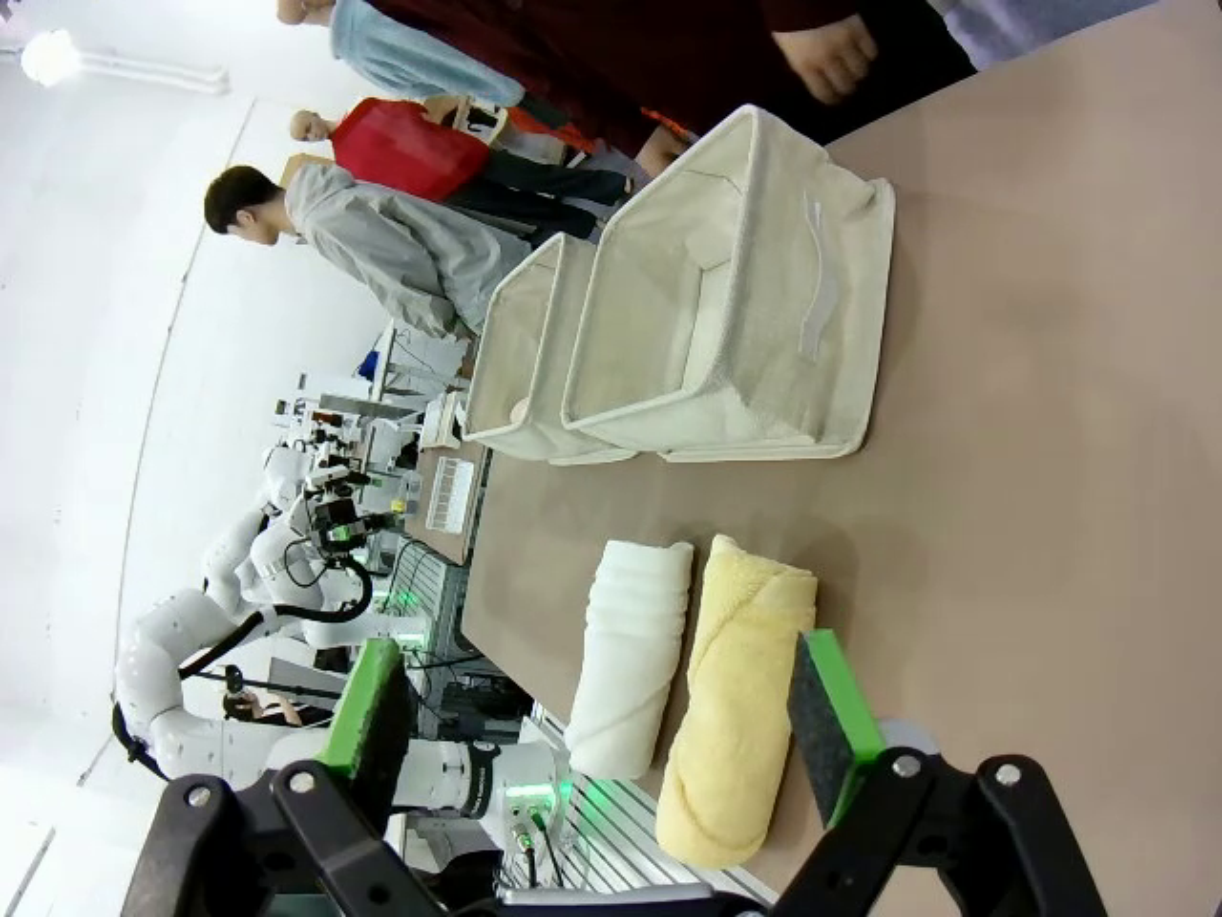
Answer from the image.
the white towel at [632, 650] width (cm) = 8.2
